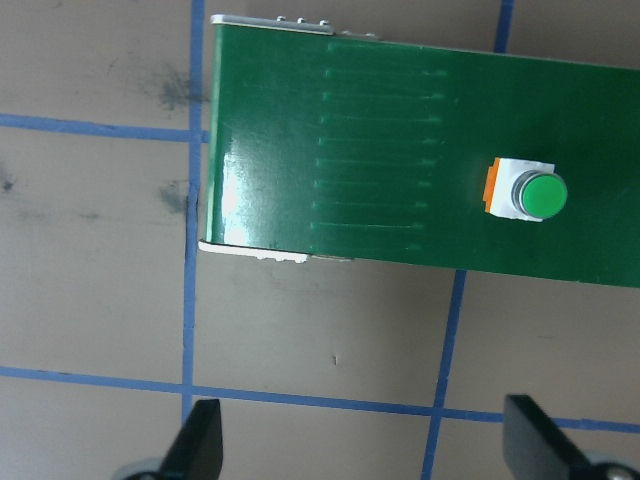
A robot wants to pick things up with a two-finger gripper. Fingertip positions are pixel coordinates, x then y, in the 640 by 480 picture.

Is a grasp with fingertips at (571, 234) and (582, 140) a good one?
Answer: No

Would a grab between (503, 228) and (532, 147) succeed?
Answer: Yes

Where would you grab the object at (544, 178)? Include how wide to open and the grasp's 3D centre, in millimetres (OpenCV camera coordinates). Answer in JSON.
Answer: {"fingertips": [[494, 238], [545, 137]], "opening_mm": 75, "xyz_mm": [131, -33, 314]}

